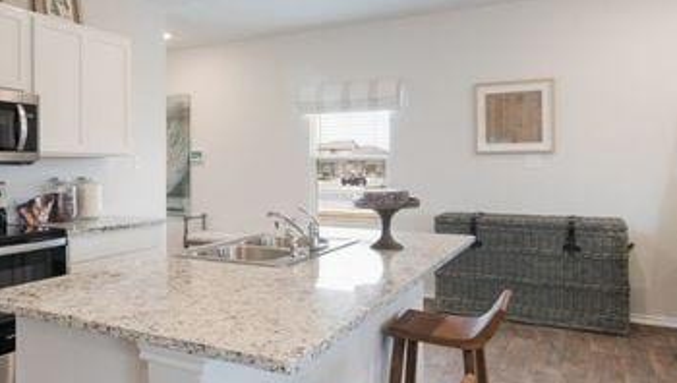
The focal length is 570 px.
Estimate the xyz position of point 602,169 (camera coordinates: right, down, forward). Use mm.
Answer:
(1979, -185, 4798)

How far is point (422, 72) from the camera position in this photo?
525 cm

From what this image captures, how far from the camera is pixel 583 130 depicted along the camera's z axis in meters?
4.83

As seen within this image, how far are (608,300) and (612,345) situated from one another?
1.12 ft

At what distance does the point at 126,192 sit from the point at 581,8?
12.5 ft

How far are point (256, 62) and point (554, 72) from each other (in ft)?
9.07

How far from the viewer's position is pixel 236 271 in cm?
196

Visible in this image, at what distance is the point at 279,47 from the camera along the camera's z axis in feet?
18.9

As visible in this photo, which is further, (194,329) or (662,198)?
(662,198)

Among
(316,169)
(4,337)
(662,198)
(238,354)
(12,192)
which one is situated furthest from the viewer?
(316,169)

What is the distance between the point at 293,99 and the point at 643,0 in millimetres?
2955

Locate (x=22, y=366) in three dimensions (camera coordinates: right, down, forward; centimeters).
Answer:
(-94, 52, 160)

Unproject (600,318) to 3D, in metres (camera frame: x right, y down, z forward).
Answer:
(1.81, 0.89, 4.48)

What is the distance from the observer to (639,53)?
4655 millimetres

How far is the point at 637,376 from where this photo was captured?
368 centimetres

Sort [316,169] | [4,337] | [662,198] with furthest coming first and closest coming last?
[316,169] > [662,198] > [4,337]

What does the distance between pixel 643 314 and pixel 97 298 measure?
4.41 m

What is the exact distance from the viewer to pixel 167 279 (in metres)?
1.81

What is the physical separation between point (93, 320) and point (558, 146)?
4.30 m

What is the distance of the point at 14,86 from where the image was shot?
2.93 m

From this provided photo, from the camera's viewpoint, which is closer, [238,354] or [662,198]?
[238,354]

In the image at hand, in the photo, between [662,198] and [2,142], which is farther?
[662,198]

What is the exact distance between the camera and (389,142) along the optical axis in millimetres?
5429
